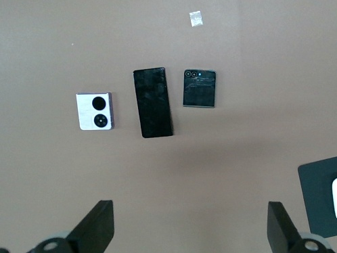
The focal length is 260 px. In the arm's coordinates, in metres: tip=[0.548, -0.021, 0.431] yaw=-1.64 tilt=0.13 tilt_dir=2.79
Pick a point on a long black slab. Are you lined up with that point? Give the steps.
Long black slab: pixel (153, 102)
Where the gripper would land: (210, 95)
Gap right in the picture ≈ -0.129 m
Gap up in the picture ≈ -0.014 m
Picture right, in the arm's axes = (cos(yaw), sin(yaw)) = (cos(-1.64), sin(-1.64)) = (-0.069, -0.998)
Picture up, in the arm's axes = (-sin(yaw), cos(yaw)) = (0.998, -0.069)
Move = gap right × picture right + gap up × picture up = -0.129 × (-0.069, -0.998) + (-0.014) × (0.998, -0.069) = (-0.005, 0.130) m
Goal = tip + move = (0.548, -0.021) + (-0.005, 0.130) = (0.543, 0.109) m
Length of the move = √((-0.005)² + 0.130²) = 0.130 m
Lined up (within 0.02 m)? 0.130 ≥ 0.02, so no
